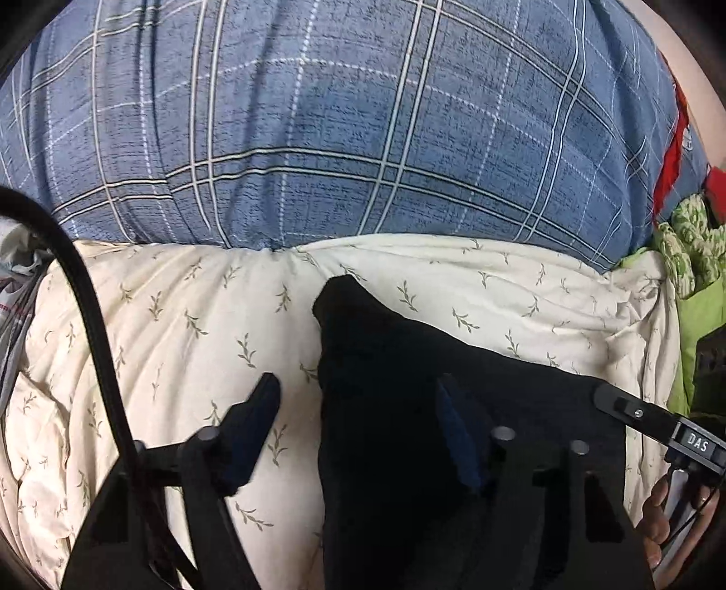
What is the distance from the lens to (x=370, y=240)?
9.71 inches

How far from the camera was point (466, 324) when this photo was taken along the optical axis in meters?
0.220

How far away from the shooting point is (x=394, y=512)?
0.100 m

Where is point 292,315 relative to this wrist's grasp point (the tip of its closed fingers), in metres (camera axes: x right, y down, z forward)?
(-0.049, -0.028, 0.076)

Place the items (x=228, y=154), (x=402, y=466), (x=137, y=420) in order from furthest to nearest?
(x=228, y=154) > (x=137, y=420) > (x=402, y=466)

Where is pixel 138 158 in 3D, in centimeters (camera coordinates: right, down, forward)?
(-17.6, -11.8, 14.9)

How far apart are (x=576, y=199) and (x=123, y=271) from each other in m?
0.467

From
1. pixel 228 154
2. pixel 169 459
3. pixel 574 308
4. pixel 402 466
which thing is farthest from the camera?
pixel 574 308

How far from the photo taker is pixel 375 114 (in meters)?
0.169

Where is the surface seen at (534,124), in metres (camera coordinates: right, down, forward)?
(0.160, -0.165, 0.177)

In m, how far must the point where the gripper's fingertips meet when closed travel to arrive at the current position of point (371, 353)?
0.025

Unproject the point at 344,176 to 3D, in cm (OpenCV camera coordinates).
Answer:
(-1.1, -9.9, 19.8)

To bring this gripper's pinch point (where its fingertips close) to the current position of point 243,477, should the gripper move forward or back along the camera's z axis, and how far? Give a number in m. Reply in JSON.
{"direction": "back", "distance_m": 0.062}

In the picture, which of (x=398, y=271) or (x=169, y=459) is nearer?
(x=169, y=459)

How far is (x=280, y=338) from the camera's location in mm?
195

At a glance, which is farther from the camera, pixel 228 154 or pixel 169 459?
pixel 228 154

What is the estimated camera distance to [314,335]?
0.201 metres

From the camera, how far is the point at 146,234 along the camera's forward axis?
202 millimetres

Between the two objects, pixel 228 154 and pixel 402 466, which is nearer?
pixel 402 466

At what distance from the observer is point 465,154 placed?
0.639ft

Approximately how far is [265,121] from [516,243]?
263mm

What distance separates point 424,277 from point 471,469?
18.1cm

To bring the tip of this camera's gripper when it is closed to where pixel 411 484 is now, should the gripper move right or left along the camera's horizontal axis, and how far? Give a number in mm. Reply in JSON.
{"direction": "right", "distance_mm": 25}

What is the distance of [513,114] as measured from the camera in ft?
0.563

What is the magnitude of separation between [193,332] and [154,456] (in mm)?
137

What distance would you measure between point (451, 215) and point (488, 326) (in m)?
0.103

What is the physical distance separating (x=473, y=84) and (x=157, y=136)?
24.9 centimetres
